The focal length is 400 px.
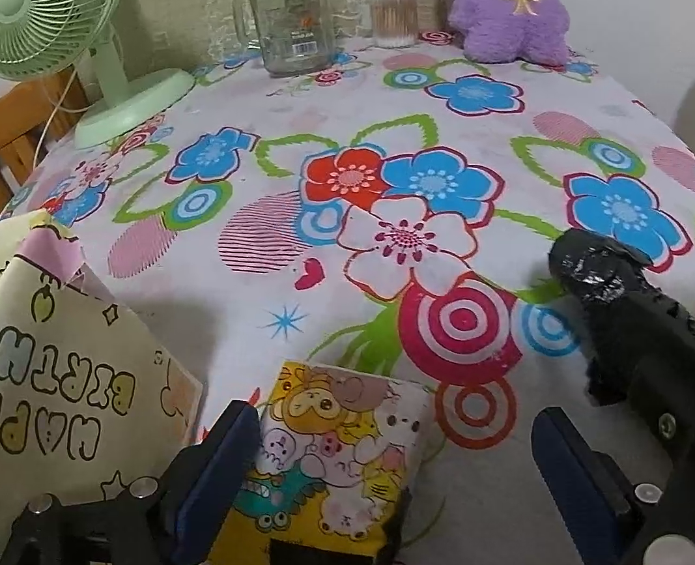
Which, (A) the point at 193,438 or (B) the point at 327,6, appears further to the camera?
(B) the point at 327,6

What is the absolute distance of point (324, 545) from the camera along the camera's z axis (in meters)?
0.089

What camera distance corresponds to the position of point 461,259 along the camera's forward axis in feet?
0.586

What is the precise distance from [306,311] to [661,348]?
137 millimetres

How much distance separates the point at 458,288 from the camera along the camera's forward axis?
0.167m

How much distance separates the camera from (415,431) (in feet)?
0.355

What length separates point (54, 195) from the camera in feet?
1.043

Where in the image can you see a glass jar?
(290, 20)

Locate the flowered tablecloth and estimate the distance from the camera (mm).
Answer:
(390, 155), 243 mm

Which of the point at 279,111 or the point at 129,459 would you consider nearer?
the point at 129,459

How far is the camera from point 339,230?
0.662ft

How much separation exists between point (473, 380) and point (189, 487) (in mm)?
104

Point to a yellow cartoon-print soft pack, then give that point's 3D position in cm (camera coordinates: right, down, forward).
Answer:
[324, 469], at (-0.7, 5.2, 10.4)

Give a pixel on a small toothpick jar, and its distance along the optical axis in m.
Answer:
[397,14], 0.376 m

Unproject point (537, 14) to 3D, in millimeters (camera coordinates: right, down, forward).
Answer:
(183, -278, 308)

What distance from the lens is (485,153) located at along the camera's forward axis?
0.234 m

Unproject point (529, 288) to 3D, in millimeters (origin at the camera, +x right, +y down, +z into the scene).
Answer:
(79, 2, 161)

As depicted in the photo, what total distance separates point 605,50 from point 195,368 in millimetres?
651

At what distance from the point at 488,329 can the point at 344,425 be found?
73 mm

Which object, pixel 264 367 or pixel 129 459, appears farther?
pixel 264 367

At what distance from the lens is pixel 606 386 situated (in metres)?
0.124
